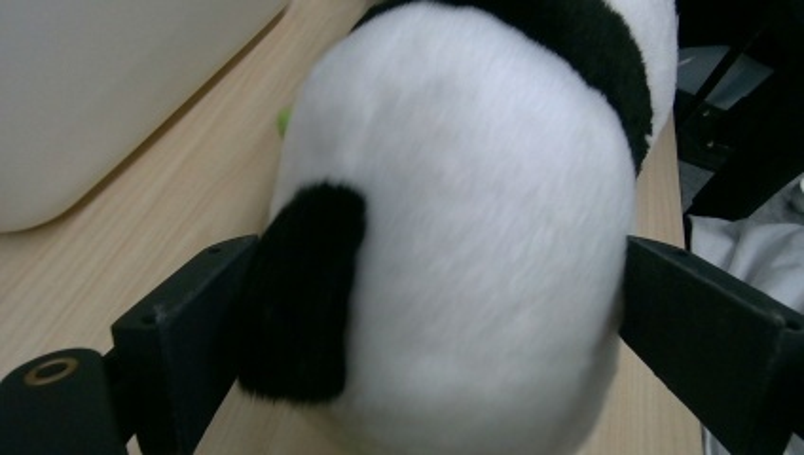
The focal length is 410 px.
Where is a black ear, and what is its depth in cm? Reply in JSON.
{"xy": [294, 304], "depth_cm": 8.1}
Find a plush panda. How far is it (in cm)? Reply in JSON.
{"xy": [431, 308], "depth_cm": 8.8}
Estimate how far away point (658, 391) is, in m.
0.197
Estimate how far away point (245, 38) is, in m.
0.254
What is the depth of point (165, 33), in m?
0.193
